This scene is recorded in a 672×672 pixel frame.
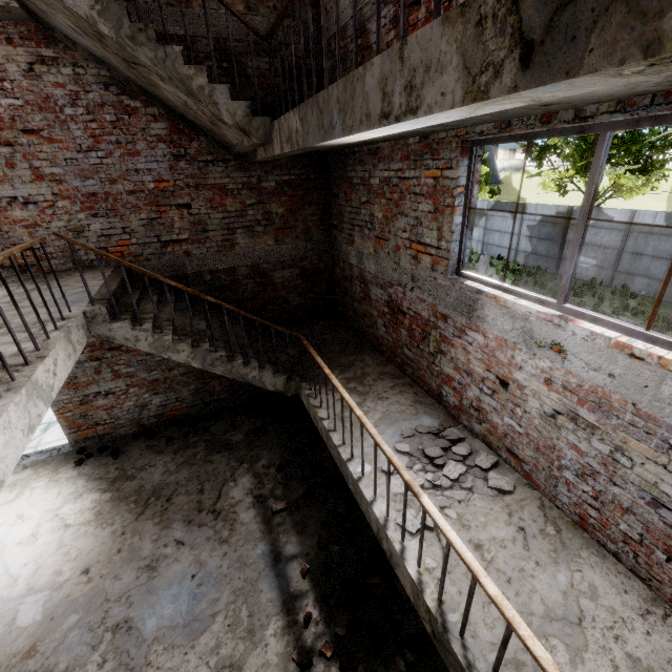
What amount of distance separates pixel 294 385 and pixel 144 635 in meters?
3.44

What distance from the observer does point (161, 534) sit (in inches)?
199

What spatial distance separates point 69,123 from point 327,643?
761 cm

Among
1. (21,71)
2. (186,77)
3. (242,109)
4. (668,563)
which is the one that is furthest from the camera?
(21,71)

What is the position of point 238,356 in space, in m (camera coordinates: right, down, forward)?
(-1.41, 0.30, 4.88)

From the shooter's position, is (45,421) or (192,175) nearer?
(192,175)

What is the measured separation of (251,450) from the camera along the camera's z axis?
651 centimetres

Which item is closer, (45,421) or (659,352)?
(659,352)

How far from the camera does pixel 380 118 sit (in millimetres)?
1805

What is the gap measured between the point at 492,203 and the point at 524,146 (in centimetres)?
346

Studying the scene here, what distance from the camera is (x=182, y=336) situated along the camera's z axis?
15.0ft

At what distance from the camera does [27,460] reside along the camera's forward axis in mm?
6562

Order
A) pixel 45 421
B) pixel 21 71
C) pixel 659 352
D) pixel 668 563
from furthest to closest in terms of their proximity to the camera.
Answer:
pixel 45 421 > pixel 21 71 > pixel 668 563 > pixel 659 352

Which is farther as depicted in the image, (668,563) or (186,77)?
(186,77)

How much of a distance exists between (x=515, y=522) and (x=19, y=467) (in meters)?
8.40

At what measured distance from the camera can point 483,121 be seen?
9.31ft

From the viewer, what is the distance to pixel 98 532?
5.13 m

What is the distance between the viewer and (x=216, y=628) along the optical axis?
13.0ft

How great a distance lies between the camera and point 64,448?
6.80 meters

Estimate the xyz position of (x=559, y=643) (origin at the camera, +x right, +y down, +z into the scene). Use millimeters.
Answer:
(1536, 2114, 2312)

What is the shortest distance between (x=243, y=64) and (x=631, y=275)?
19034 millimetres

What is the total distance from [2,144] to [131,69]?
7.42 ft

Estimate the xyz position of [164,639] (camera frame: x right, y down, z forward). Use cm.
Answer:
(-199, 353, 390)
